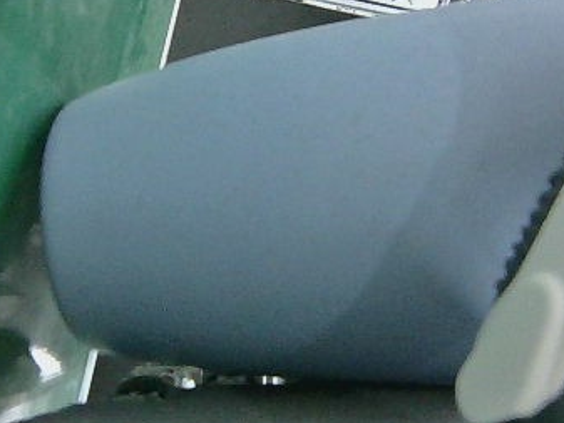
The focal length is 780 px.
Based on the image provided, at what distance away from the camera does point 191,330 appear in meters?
0.119

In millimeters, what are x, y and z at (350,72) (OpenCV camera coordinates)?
(10, -20, 110)

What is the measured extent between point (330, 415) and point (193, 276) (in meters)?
0.029

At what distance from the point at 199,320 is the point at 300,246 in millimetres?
21

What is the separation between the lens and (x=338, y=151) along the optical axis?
10.6 centimetres

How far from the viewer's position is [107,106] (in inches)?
4.91

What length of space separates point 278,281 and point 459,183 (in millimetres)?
28

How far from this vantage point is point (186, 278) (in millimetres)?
115

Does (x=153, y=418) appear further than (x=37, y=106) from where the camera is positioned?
No

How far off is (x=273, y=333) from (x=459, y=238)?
30 millimetres

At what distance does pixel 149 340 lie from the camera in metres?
0.125

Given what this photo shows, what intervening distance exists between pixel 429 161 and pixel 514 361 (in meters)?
0.035

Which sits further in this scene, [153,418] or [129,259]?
[129,259]

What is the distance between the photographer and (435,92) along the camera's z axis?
0.106 meters

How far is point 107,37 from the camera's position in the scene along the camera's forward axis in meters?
0.174

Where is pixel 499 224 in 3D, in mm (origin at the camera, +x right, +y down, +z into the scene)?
(29, 2, 104)

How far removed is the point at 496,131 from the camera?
0.340 ft

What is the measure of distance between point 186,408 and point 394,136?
45 millimetres

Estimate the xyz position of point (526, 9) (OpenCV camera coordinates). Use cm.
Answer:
(3.4, -2.8, 10.9)

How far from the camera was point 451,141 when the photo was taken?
0.104 m

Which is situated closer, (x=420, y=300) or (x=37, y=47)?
(x=420, y=300)
